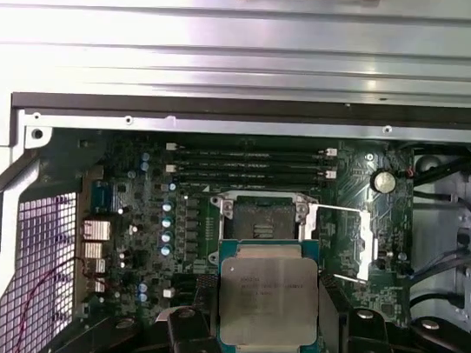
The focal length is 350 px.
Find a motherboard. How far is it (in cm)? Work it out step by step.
Position in the image: (176, 196)
Edge pixels: (83, 226), (411, 232)
Span in the image = sqrt((411 - 83)^2 + (232 - 226)^2) = 328 px
Physical span: about 30.3 cm
Distance from the camera = focal length * physical span / span in the image = 350 * 30.3 / 328 = 32.3 cm
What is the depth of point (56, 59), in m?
0.36
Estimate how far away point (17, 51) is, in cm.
35.7
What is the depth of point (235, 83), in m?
0.35
